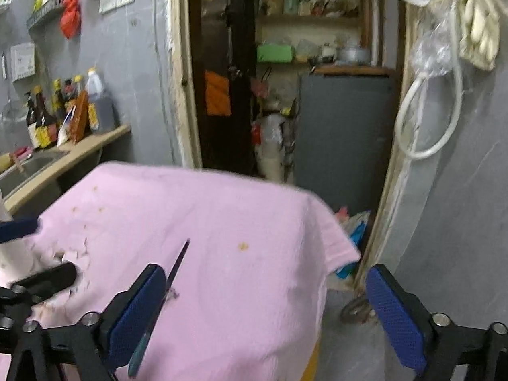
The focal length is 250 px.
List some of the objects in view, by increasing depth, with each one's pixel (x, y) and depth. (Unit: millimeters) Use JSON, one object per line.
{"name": "clear plastic jug", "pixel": [101, 119], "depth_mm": 694}
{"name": "orange cloth", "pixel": [217, 96], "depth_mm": 1433}
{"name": "green box", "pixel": [265, 53], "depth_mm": 1552}

